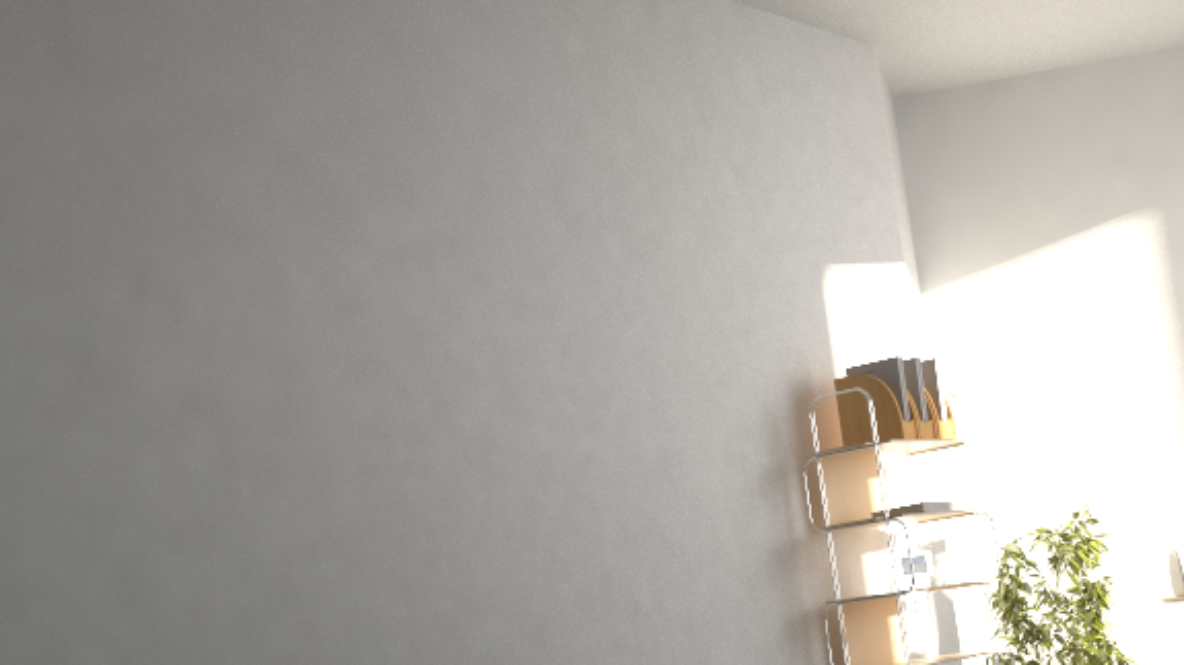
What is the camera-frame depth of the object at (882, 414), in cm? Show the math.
Edge pixels: (840, 424), (924, 425)
Physical size parallel to the image plane ≈ 28.8 cm
Size in the image = √((924 - 840)² + (425 - 424)²) = 84 px
Focal length ≈ 1830 px
Distance from the camera = focal length × physical size / size in the image = 1830 × 28.8 / 84 = 627.4 cm
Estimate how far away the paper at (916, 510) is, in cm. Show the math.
Edge pixels: (872, 513), (974, 510)
Physical size parallel to the image plane ≈ 35.7 cm
Size in the image = √((974 - 872)² + (513 - 510)²) = 102 px
Distance from the camera = focal length × physical size / size in the image = 1830 × 35.7 / 102 = 640.5 cm
